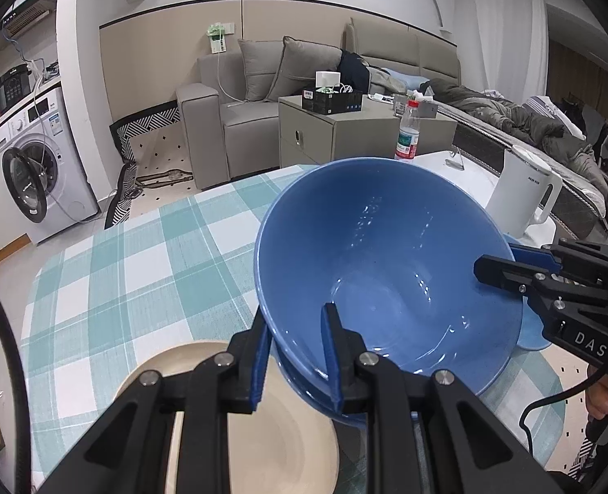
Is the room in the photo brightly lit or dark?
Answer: Brightly lit
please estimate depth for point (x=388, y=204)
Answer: It's roughly 18.9 centimetres from the lens.
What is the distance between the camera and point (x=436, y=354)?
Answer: Point (x=436, y=354) sits about 14.4 centimetres away.
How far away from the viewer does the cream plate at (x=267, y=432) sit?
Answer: The depth is 17.2 centimetres.
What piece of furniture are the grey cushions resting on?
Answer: A grey sofa
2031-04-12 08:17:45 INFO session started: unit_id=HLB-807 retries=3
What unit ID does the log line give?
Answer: HLB-807
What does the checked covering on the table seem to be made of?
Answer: Fabric or cloth
